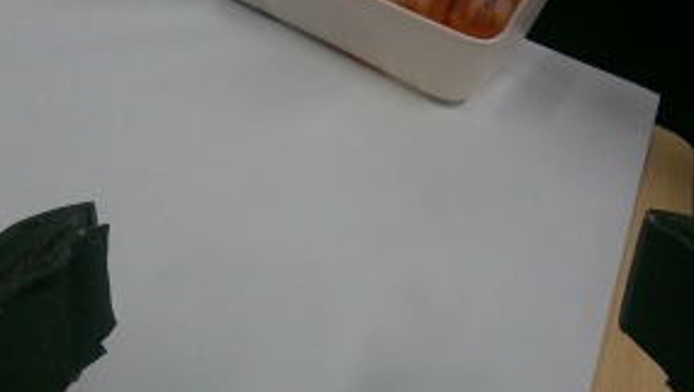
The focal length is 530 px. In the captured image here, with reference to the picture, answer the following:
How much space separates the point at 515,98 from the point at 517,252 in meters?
0.176

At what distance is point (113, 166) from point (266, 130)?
0.085 meters

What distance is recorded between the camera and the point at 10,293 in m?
0.062

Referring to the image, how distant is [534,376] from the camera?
0.684 ft

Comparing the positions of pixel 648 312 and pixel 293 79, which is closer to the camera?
pixel 648 312

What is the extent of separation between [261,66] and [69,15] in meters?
0.127

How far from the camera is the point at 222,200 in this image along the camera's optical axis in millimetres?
236

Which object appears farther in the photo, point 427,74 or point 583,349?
point 427,74

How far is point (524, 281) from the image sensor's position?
25.0cm

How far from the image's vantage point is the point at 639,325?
3.36 inches

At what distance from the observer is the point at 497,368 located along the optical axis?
8.12 inches

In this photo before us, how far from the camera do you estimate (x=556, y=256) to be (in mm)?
270

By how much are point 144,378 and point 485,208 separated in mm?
191

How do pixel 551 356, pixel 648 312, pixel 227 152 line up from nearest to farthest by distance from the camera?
pixel 648 312
pixel 551 356
pixel 227 152

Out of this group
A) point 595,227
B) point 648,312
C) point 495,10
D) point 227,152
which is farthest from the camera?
point 495,10

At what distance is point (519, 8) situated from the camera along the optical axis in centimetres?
33.1

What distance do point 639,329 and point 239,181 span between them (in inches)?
7.61

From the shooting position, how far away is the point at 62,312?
71 mm

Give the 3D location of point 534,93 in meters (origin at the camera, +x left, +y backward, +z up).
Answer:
(-0.144, -0.419, 0.079)

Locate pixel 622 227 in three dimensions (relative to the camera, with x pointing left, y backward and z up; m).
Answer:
(-0.155, -0.307, -0.018)

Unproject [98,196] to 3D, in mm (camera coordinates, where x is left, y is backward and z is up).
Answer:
(106, -218, 0)

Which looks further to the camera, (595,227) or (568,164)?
(568,164)

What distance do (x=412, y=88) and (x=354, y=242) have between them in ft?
0.554
